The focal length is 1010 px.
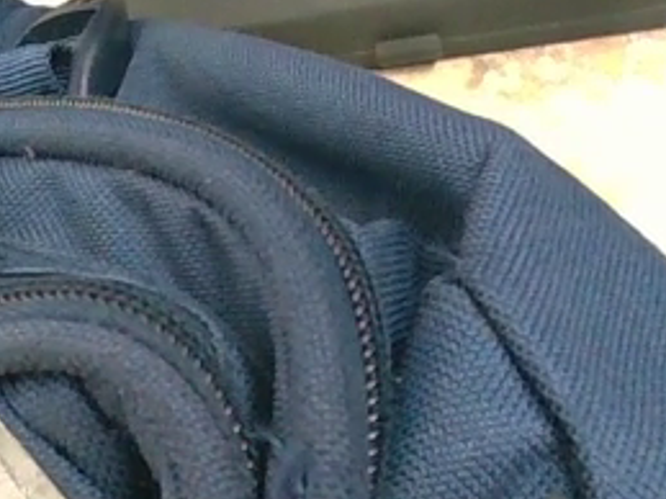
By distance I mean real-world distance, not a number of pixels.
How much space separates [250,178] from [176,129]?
0.015m

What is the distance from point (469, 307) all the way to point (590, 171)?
0.553ft

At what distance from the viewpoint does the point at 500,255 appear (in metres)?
0.123

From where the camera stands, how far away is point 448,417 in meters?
0.115

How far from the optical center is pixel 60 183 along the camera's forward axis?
134 mm

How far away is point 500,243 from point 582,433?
2.6 cm

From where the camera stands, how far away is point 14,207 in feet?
0.447

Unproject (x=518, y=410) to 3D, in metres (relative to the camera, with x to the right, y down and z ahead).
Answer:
(0.021, 0.018, 0.114)

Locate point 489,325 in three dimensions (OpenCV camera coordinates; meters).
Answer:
(0.018, 0.009, 0.119)

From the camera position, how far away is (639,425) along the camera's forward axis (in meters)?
0.111

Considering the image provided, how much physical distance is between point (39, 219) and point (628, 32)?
0.209m

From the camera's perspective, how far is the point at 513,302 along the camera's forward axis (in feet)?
0.390

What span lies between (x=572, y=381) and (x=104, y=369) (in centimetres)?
5.2

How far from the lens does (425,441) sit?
0.374ft

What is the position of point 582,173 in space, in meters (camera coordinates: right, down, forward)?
(0.066, -0.019, 0.280)

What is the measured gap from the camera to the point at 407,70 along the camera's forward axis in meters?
0.310

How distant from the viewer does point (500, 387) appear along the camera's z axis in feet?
0.379
